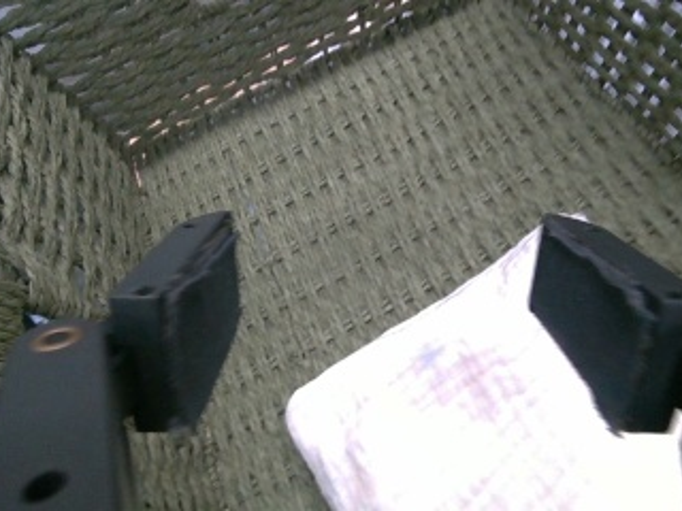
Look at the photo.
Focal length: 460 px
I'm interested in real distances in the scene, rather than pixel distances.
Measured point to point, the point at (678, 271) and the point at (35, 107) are 28.6 centimetres apart.
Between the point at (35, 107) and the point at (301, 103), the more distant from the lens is the point at (301, 103).
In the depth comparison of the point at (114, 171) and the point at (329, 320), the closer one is the point at (329, 320).
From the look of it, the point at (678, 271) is 18.9 centimetres from the camera.
